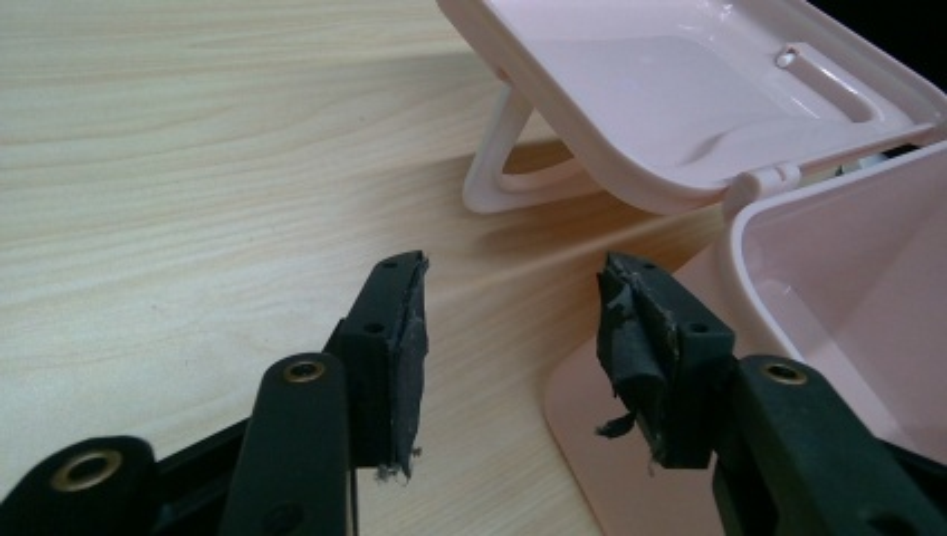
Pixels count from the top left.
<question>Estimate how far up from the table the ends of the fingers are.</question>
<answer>4.3 inches.</answer>
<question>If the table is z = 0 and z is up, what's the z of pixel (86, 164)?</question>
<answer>0.0 inches.</answer>
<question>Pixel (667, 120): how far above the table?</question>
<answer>3.4 inches.</answer>
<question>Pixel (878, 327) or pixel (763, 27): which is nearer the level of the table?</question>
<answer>Pixel (878, 327).</answer>
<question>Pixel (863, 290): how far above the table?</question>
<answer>1.5 inches.</answer>
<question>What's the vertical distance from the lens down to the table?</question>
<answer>8.0 inches.</answer>
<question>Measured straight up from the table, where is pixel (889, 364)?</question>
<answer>0.9 inches.</answer>
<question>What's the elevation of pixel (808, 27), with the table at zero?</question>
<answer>4.1 inches.</answer>
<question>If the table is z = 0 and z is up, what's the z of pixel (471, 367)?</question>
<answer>0.0 inches.</answer>
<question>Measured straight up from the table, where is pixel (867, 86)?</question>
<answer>4.2 inches.</answer>
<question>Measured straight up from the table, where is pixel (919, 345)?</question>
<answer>1.6 inches.</answer>
